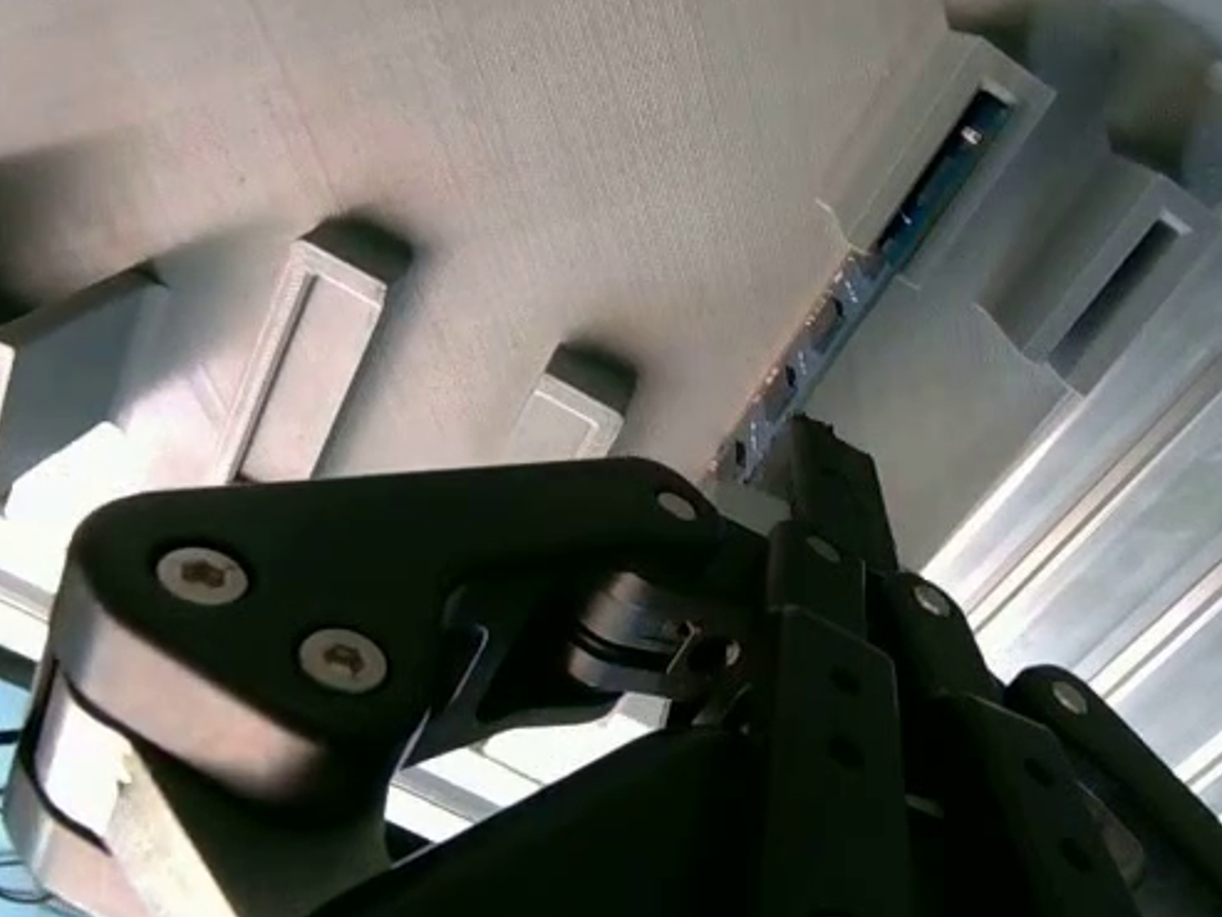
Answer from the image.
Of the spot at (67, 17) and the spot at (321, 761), the spot at (67, 17) is lower.
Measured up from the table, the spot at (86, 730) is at 12.5 centimeters.
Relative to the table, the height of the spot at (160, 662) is 12.7 centimeters.
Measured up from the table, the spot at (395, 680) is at 12.1 centimeters.
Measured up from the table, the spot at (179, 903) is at 13.4 centimeters.
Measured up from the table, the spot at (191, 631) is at 12.4 centimeters.
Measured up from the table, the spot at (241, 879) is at 13.5 centimeters.
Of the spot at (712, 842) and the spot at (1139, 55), the spot at (712, 842) is higher.
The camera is 18.4 centimeters above the table.
